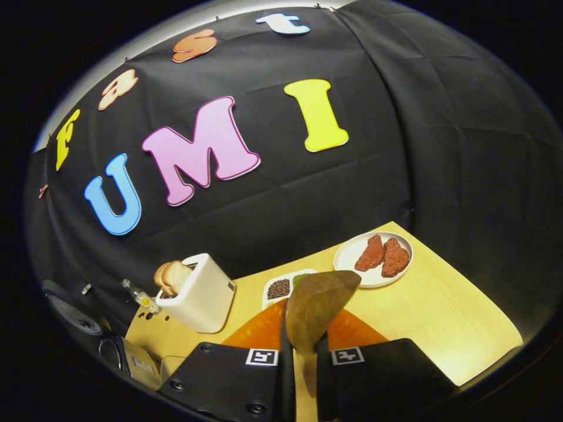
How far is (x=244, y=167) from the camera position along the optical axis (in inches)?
23.07

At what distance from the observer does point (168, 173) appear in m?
0.544

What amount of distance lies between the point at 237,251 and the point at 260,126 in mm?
501

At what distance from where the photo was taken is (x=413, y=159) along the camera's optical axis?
2.131 ft

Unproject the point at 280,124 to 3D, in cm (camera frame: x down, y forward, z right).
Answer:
(-32.3, 56.2, -1.2)

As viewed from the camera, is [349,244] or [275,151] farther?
[275,151]

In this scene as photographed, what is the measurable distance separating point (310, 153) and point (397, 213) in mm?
507

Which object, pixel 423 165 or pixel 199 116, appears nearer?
pixel 199 116

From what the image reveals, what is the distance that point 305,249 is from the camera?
0.710 metres

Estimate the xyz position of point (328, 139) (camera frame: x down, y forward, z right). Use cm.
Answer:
(-28.5, 60.1, 15.9)

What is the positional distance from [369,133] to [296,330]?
0.750 meters

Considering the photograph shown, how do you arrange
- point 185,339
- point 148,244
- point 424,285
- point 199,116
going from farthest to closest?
point 148,244 → point 199,116 → point 185,339 → point 424,285

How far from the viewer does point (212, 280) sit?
1.485 feet

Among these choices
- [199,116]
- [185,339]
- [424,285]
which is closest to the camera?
[424,285]

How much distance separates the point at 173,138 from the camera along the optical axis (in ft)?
1.673

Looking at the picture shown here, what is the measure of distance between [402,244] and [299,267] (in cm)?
29.8

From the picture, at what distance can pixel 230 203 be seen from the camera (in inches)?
24.14

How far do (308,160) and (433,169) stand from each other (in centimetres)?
54.1

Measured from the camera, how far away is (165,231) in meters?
0.599

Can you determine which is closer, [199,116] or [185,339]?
[185,339]

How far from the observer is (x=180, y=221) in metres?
0.600

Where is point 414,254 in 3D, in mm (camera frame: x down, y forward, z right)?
(122, 371, 329)

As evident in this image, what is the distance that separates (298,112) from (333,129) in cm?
14.0
